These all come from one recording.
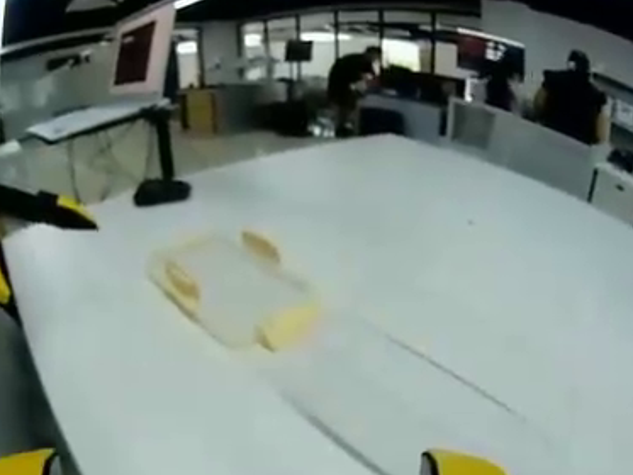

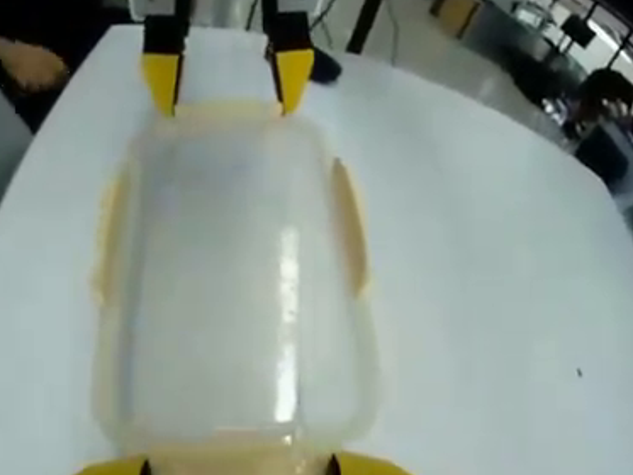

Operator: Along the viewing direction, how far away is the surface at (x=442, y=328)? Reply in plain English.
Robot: About 27.6 cm from the camera.
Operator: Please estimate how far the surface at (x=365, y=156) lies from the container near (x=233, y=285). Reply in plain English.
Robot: The distance is about 22.9 cm.
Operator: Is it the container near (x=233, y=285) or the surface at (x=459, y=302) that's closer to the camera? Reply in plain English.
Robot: Closer: the container near (x=233, y=285)
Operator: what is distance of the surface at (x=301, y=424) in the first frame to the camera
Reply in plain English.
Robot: 21.2 cm or so.
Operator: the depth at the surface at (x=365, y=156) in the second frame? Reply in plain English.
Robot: That's 36.6 cm.
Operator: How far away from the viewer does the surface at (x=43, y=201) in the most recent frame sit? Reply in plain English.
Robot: Close to 22.0 cm.
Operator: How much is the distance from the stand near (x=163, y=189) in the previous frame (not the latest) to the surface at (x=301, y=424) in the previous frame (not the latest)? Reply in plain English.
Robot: Around 45.6 cm.
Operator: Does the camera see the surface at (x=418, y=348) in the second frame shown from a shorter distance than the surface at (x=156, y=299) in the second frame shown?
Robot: No.
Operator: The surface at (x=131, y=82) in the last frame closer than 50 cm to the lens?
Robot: Yes.
